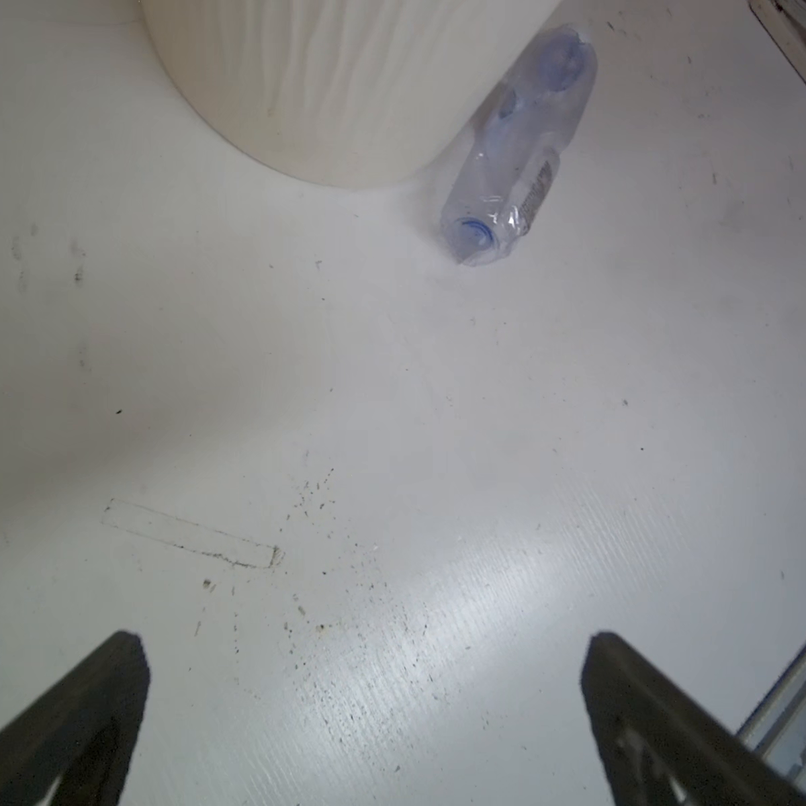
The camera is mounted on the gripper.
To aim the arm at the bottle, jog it 13.6 centimeters right and 13.5 centimeters up.
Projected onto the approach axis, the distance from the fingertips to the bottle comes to 30.9 centimeters.
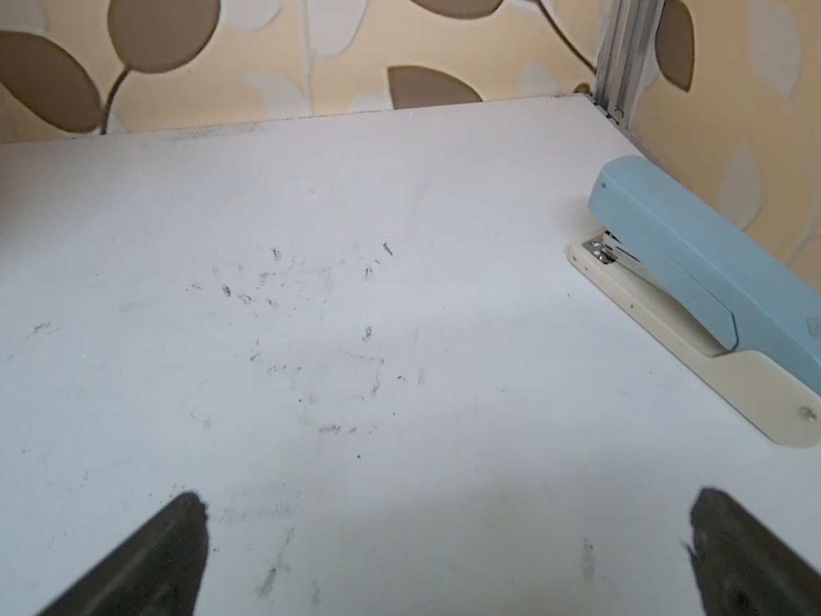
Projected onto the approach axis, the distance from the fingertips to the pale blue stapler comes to 13.9 centimeters.
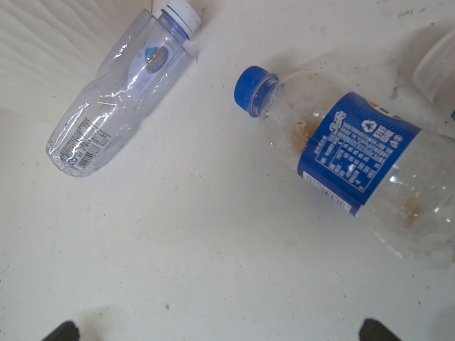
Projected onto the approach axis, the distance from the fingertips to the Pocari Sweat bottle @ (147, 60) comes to 19.7 centimeters.
